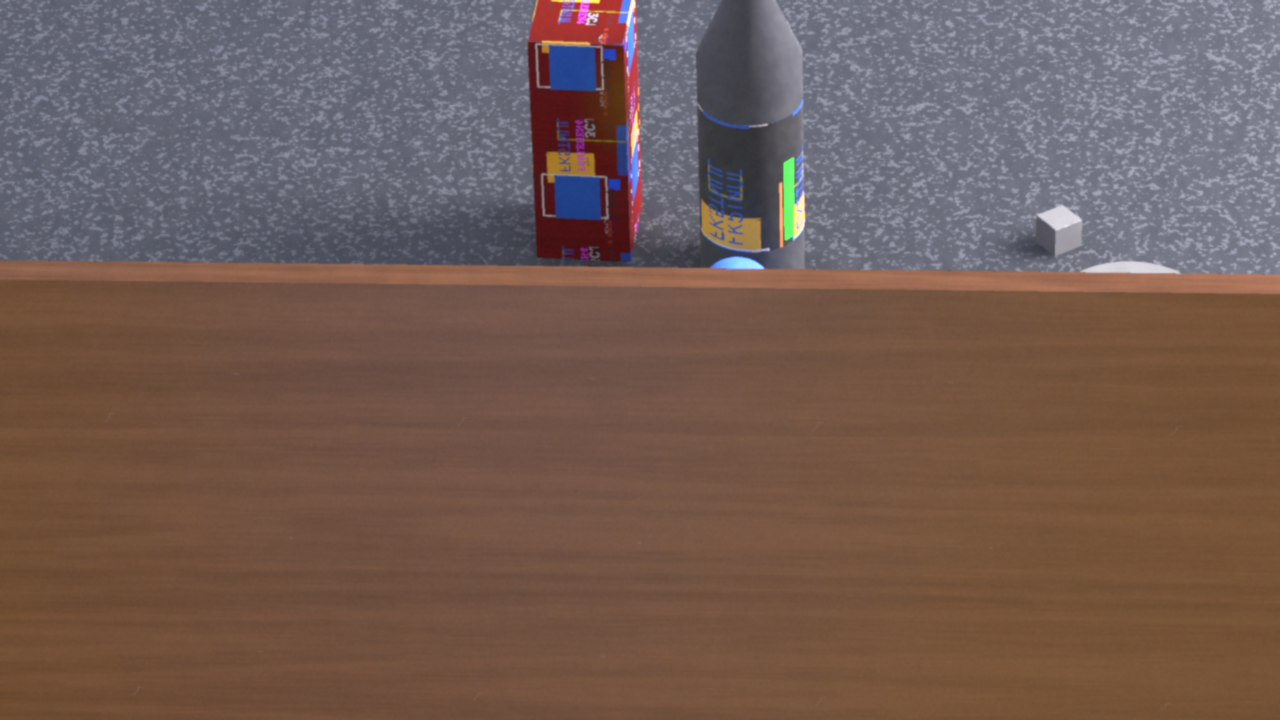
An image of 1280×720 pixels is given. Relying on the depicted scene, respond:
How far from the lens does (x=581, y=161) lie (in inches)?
159.50

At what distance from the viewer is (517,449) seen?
3398 millimetres

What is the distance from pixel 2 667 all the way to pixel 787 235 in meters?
0.778

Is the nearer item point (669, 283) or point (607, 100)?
point (669, 283)

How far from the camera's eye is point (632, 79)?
405.5 centimetres

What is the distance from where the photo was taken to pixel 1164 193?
415.4 centimetres

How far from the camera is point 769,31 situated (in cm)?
394.6

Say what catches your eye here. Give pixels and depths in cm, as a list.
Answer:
- block (1058,230): 407.9 cm

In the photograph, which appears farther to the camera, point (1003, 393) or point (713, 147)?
point (713, 147)

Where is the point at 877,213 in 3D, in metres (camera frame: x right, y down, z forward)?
(0.176, -0.109, 4.143)

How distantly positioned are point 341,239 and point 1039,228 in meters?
0.515

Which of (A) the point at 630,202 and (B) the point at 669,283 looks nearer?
(B) the point at 669,283

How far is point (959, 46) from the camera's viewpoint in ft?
14.183

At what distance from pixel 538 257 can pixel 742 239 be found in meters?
0.167

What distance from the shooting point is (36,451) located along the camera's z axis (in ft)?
11.219

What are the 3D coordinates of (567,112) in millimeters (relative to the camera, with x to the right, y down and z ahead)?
(-52, -178, 4027)

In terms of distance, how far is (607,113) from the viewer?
4024mm

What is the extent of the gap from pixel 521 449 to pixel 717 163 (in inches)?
25.47
